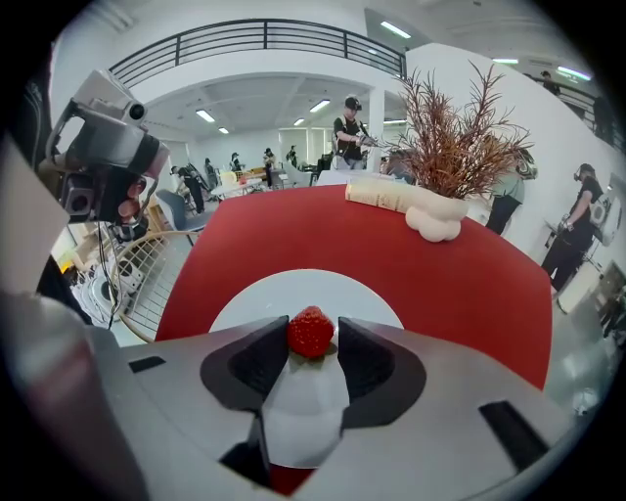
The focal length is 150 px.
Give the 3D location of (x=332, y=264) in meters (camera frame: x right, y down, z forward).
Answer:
(0.024, 0.021, 0.182)

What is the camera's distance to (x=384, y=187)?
0.331 m

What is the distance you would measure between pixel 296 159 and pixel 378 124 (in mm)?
2872

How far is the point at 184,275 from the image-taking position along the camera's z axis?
163 millimetres

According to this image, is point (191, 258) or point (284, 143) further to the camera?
point (284, 143)

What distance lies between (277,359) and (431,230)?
275 millimetres

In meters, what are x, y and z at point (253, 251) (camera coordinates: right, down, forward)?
(-0.085, 0.007, 0.205)

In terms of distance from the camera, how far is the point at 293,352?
0.101 m

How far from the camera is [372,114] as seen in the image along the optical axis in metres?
2.311

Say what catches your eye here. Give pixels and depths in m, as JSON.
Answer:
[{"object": "white plate", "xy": [294, 289], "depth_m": 0.138}, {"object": "strawberry", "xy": [310, 332], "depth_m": 0.101}]

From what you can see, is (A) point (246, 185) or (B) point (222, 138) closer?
(A) point (246, 185)

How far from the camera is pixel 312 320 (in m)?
0.103

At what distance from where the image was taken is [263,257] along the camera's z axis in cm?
19.4

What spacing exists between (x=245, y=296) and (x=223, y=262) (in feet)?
0.283

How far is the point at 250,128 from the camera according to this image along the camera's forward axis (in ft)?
12.583

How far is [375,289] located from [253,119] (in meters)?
5.458

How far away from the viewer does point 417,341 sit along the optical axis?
0.198 ft

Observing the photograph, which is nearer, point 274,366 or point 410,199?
point 274,366
